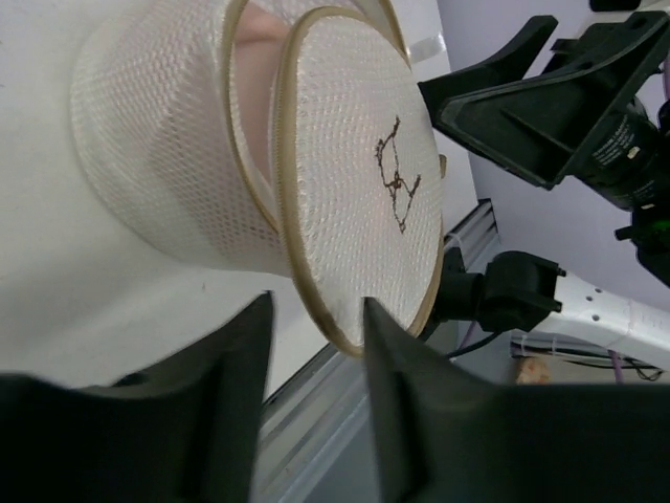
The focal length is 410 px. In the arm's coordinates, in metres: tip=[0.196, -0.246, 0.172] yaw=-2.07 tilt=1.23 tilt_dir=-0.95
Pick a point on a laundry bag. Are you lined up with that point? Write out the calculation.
Laundry bag: at (254, 135)
Where the gripper would land if it went straight down: (312, 302)
Offset right in the image ≈ -0.013 m
Offset up in the image ≈ 0.066 m
Image right, in the arm's axes = (cos(yaw), sin(yaw)) = (cos(-2.07), sin(-2.07)) = (-0.479, -0.878)
Image up, in the arm's axes = (-sin(yaw), cos(yaw)) = (0.878, -0.479)
Move = offset right * image right + offset up * image up = -0.013 * (-0.479, -0.878) + 0.066 * (0.878, -0.479) = (0.064, -0.020) m
Target = tip + move = (0.196, -0.246) + (0.064, -0.020) = (0.260, -0.266) m
Distance to move = sqrt(0.064^2 + (-0.020)^2) = 0.067 m
Lined up (within 0.02 m)? 0.067 >= 0.02, so no
